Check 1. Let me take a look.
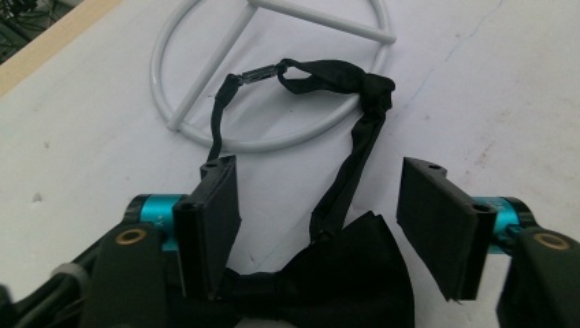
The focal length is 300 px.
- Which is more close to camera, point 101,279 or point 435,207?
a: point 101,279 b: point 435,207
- a: point 101,279
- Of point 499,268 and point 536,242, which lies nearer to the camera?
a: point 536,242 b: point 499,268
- a: point 536,242
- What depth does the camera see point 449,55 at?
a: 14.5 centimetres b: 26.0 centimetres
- a: 14.5 centimetres
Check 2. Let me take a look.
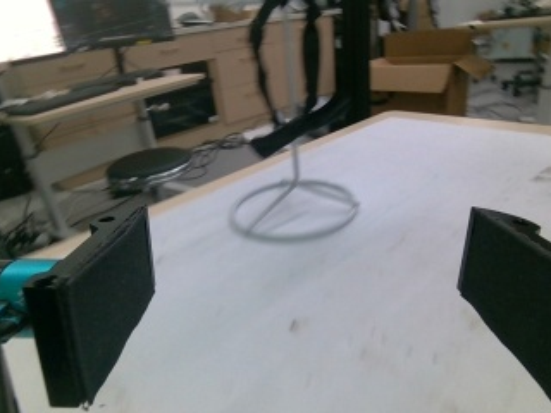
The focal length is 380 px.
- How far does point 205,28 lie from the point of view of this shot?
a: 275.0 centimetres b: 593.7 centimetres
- a: 275.0 centimetres
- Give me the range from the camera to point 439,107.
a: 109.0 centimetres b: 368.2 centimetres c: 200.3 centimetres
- c: 200.3 centimetres
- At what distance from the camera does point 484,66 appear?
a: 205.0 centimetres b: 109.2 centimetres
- a: 205.0 centimetres
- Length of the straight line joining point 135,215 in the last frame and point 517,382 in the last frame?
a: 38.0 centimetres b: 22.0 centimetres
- b: 22.0 centimetres
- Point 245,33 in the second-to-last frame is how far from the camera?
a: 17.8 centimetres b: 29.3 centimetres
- a: 17.8 centimetres
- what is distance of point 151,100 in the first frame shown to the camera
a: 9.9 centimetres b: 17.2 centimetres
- b: 17.2 centimetres
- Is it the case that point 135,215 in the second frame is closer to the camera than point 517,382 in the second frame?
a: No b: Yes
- b: Yes
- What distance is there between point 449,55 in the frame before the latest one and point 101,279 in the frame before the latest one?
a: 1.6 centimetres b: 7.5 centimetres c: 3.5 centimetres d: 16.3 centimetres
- d: 16.3 centimetres
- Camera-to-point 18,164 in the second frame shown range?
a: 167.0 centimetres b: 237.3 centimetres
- b: 237.3 centimetres
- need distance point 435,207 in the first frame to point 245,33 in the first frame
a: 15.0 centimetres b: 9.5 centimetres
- a: 15.0 centimetres
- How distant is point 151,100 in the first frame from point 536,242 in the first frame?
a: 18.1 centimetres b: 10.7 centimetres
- a: 18.1 centimetres
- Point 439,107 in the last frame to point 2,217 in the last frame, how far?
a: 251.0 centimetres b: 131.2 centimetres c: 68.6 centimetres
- a: 251.0 centimetres
